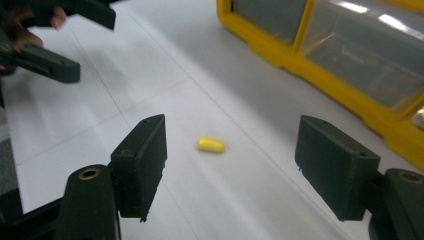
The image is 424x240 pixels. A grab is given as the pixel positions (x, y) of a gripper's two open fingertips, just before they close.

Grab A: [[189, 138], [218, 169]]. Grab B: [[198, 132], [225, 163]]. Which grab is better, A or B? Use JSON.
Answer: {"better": "B", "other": "slips"}

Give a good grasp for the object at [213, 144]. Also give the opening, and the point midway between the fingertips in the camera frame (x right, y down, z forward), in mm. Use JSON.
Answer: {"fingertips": [[209, 163], [213, 132]], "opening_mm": 34, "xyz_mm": [0, 26, 210]}

